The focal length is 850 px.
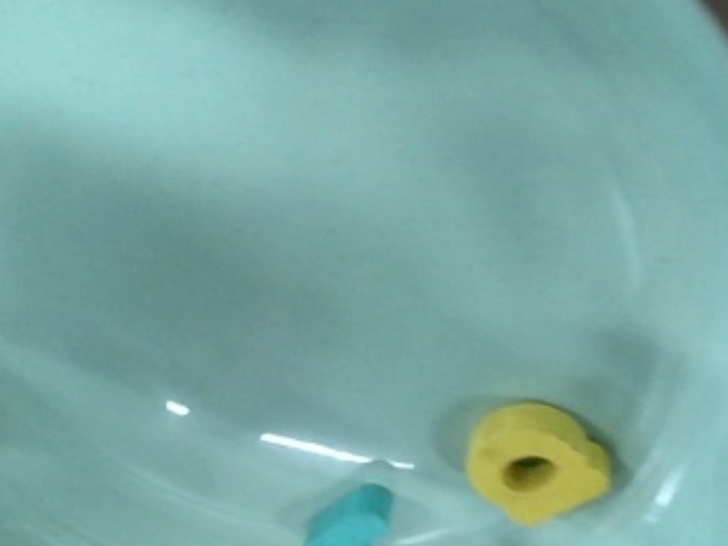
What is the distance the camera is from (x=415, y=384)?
16.5 cm

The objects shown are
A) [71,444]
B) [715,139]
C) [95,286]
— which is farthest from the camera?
[71,444]

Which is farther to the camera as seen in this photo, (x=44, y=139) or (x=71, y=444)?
(x=71, y=444)

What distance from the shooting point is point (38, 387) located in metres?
0.185

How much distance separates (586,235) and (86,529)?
0.137 metres

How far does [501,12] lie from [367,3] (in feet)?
0.064

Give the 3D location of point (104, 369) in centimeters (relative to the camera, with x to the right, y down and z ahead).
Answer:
(-5.4, 2.0, 17.9)

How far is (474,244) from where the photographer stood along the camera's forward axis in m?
0.146

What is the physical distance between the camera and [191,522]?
0.655 feet

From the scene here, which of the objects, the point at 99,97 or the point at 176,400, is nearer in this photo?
the point at 99,97

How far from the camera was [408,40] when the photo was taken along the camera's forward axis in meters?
0.128

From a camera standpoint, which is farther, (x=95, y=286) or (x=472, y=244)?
(x=95, y=286)

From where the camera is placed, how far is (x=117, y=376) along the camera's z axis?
17.9 centimetres

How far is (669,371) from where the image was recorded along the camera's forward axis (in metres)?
0.147

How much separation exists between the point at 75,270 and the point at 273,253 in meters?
0.040

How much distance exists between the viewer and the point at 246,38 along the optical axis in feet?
0.437

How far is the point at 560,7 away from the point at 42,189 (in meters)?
0.096

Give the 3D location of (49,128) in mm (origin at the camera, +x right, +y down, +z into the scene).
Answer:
(-53, -24, 149)

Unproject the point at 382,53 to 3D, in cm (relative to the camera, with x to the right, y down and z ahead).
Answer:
(0.3, -3.3, 13.0)

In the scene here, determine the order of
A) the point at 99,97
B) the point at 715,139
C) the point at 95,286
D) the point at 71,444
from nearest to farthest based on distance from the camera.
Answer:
the point at 715,139, the point at 99,97, the point at 95,286, the point at 71,444

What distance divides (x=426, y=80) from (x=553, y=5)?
0.074ft

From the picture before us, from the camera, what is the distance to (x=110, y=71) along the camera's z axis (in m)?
0.141

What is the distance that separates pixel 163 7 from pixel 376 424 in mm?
88
